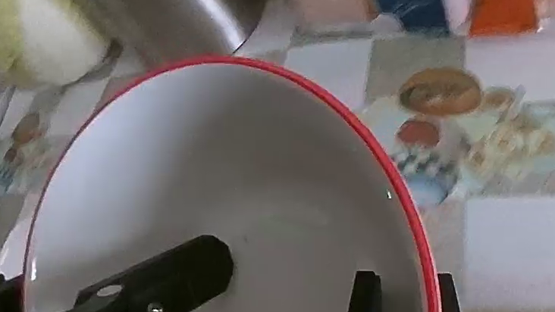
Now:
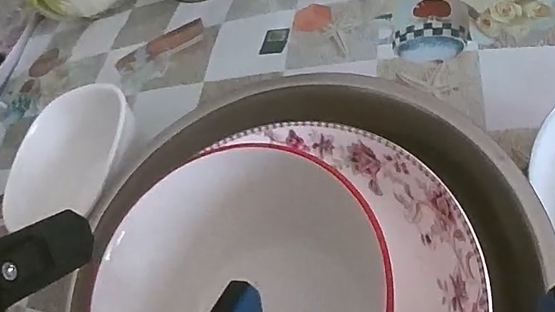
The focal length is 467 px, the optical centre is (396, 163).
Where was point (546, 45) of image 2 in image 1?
[545, 194]
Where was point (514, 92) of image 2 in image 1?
[500, 260]
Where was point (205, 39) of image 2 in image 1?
hidden
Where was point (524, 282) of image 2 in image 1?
out of view
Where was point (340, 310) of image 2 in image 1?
out of view
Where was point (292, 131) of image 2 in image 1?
out of view
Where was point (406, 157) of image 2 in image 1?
out of view
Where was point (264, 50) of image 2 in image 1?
hidden
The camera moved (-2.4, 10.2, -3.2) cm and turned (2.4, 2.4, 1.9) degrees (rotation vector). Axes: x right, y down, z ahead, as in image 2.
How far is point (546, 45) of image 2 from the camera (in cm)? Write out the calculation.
Same point in image 1: (545, 194)
Lens distortion: too large to triangulate
Depth: about 28.4 cm
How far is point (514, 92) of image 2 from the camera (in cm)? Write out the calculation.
Same point in image 1: (500, 260)
Lens distortion: small
Without the rotation = (500, 260) rotated by (-2.4, -2.4, -1.9) degrees = (484, 276)
Parallax in y = 276 - 92 = 184 px
Pixels from centre = 276 - 163 = 113 px
Depth = (focal length * move down - pixels from centre * move ahead) / parallax = (467 * 10.2 - 113 * (-3.2)) / 184 = (4763.4 - (-361.6)) / 184 = 5125 / 184 = 27.9 cm
